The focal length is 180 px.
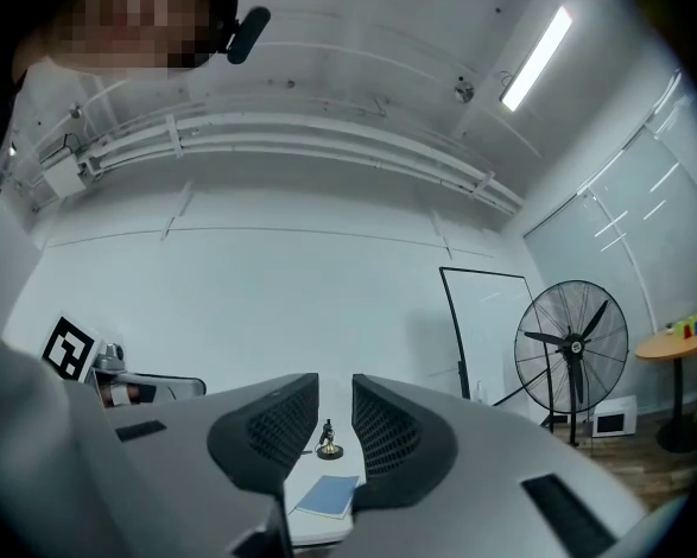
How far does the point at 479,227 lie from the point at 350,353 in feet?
8.309

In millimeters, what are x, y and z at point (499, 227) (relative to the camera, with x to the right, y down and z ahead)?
(2409, -838, 2383)

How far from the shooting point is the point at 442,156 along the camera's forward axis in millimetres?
1458

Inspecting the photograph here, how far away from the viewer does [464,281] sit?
115.1 centimetres

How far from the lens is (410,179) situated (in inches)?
91.86

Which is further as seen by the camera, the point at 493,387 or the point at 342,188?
the point at 342,188

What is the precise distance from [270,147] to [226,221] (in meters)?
0.736

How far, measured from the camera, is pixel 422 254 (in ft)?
5.311

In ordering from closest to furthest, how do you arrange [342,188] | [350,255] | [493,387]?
[493,387], [350,255], [342,188]

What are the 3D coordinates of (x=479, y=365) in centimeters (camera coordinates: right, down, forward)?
(77.8, 49.9, 87.6)

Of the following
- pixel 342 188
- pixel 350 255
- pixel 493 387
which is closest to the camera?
pixel 493 387

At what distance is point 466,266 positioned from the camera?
1734 millimetres

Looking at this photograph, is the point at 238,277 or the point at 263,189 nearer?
the point at 238,277

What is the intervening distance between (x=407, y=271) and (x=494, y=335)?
0.810 metres

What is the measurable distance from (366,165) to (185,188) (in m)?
2.158

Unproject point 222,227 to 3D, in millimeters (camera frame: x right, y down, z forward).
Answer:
(-995, -421, 1224)

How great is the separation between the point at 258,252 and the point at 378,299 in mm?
928

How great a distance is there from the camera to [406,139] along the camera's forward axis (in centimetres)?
132.9

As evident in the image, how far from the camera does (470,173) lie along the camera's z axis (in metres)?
1.609

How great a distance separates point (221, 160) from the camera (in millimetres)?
1637

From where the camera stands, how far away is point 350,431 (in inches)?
32.31

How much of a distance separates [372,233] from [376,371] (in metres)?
1.116

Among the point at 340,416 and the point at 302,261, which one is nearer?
the point at 340,416
